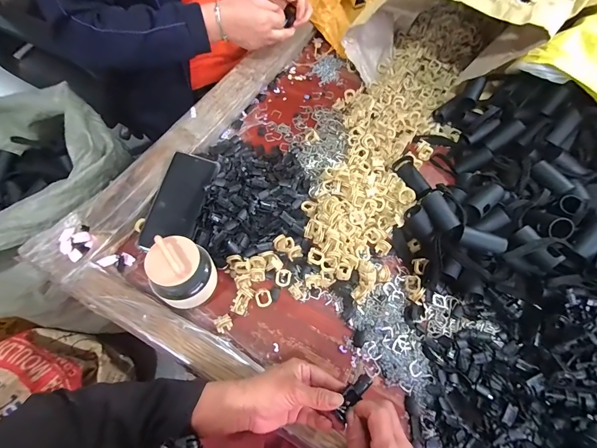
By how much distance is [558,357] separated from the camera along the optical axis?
1.314ft

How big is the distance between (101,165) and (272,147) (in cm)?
29.7

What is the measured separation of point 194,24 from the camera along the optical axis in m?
0.512

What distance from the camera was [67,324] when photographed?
2.295ft

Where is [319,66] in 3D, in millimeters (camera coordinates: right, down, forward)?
(47, -346, 676)

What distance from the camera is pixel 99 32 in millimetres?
499

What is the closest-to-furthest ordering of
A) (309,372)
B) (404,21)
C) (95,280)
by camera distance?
(309,372) → (95,280) → (404,21)

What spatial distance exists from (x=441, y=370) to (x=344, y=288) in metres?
0.166

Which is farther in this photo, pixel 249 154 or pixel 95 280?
pixel 249 154

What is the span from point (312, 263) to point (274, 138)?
258 mm

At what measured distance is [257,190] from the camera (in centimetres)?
49.0

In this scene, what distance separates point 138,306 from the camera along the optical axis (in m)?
0.415

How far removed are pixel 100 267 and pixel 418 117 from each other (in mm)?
615

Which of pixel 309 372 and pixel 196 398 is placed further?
pixel 309 372

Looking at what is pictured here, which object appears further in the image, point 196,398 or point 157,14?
point 157,14

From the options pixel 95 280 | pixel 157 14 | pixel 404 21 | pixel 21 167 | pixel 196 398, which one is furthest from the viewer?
pixel 404 21

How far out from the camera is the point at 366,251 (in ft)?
1.584

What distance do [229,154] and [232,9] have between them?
0.791 feet

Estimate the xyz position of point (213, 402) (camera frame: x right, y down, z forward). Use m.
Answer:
(-0.087, 0.183, 0.316)

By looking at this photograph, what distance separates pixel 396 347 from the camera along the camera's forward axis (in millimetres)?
423

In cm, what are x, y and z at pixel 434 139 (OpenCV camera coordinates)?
(26.7, -16.5, 60.0)

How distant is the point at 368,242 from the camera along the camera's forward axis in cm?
49.2

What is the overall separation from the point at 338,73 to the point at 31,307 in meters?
0.785
